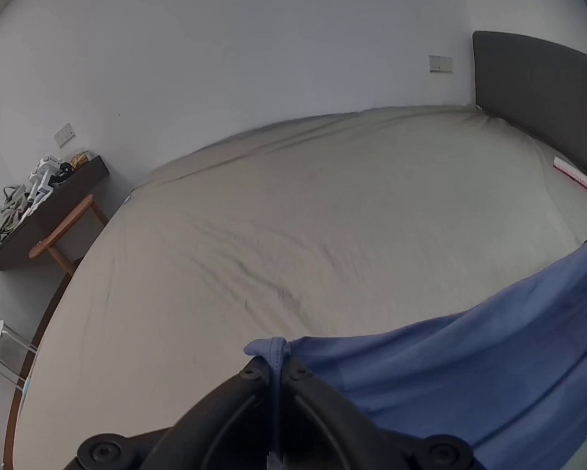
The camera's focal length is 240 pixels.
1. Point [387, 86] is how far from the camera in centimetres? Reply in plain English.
Maybe 102.4 cm.
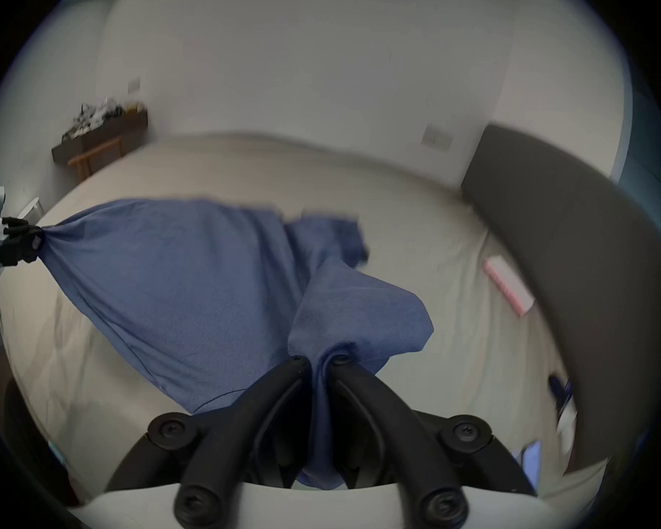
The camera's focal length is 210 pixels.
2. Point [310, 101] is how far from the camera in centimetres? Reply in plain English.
Maybe 87.2 cm.
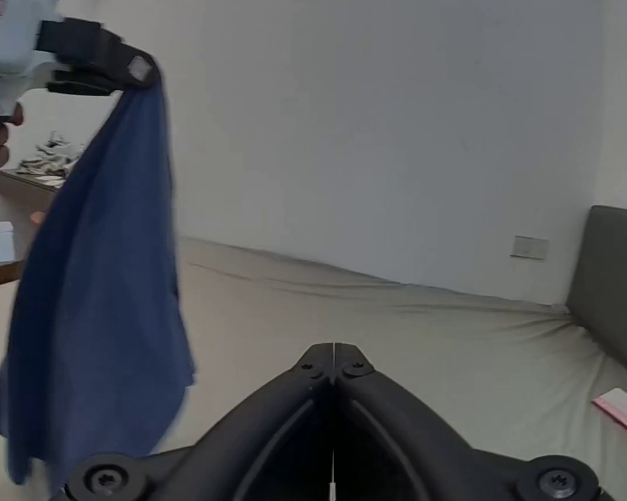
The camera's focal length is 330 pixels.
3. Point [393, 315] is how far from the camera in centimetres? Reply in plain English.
Maybe 111.7 cm.
